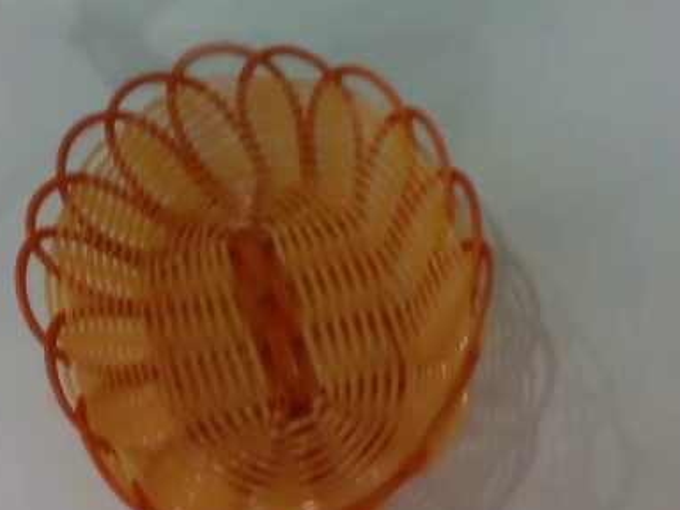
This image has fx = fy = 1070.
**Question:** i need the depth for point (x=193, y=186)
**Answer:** It's about 0.370 metres away.

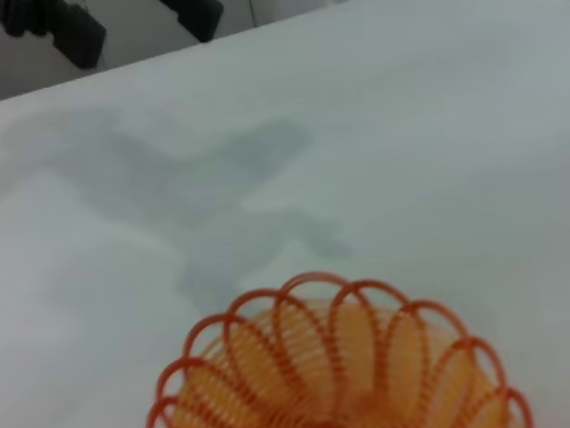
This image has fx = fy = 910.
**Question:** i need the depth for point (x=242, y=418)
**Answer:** It's about 0.368 metres away.

